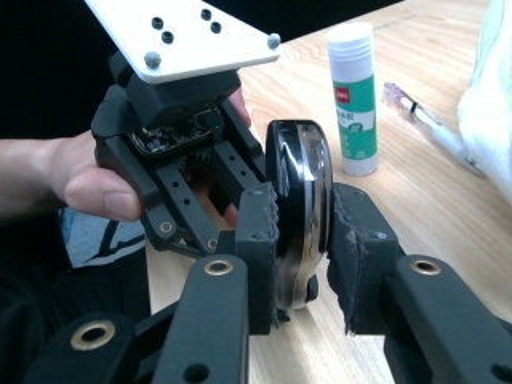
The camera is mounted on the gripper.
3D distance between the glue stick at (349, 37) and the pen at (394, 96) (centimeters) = 14.1
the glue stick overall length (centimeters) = 9.7
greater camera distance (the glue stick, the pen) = pen
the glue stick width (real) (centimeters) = 2.4
